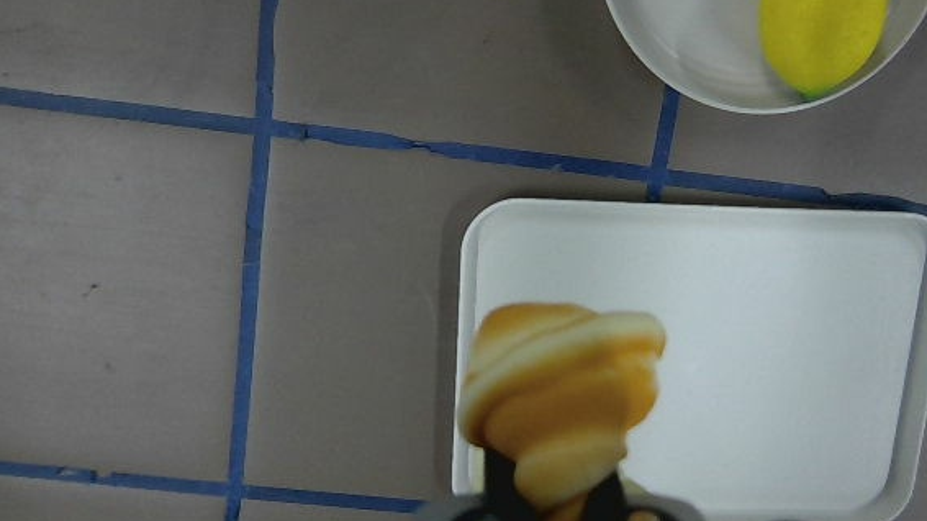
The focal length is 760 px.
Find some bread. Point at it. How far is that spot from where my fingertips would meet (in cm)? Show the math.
Where the fingertips would meet: at (542, 462), depth ≈ 16.0 cm
Bread: at (560, 377), depth ≈ 12.6 cm
Ahead = object depth − fingertip depth = 12.6 − 16.0 = -3.4 cm
Right of the fingertips ≈ 0.1 cm
Down from the fingertips ≈ -2.6 cm
Total distance = √(ahead² + right² + down²) = √((-3.4)² + 0.1² + (-2.6)²) = 4.3 cm
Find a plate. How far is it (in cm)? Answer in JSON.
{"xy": [801, 318], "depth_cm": 48.2}
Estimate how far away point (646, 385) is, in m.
0.125
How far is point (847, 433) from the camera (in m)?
0.499
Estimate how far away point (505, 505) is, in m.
0.121
